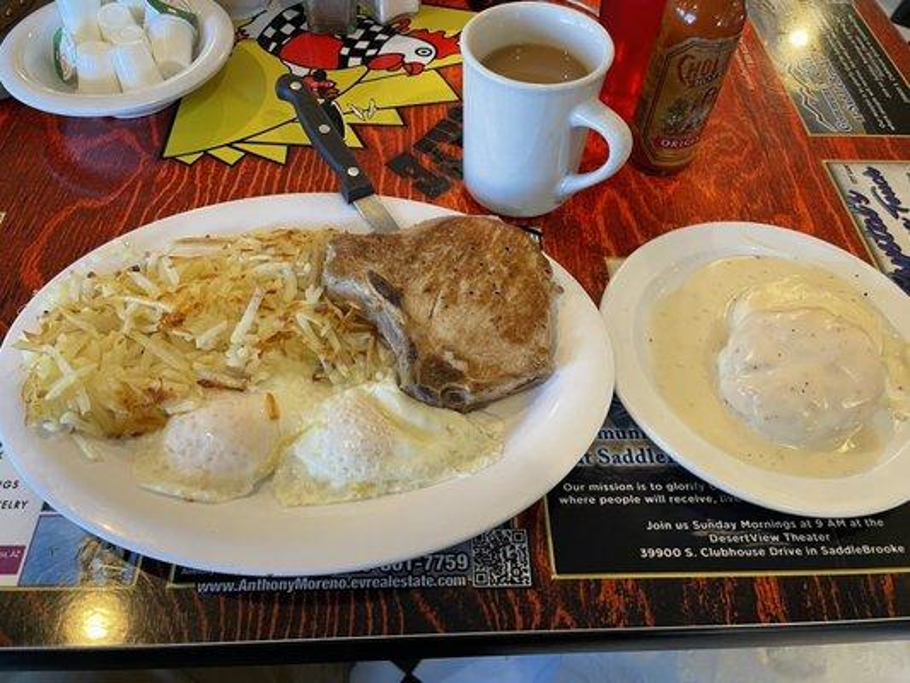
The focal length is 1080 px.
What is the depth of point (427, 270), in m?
0.57
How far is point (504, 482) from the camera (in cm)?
51.6
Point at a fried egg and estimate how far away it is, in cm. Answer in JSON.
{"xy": [381, 446], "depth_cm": 52.1}
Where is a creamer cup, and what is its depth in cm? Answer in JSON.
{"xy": [171, 43], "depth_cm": 71.5}
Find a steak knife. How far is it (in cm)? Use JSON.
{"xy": [335, 154], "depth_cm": 64.6}
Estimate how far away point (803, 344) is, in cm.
55.9
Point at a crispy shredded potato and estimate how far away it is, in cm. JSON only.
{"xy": [192, 333], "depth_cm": 55.8}
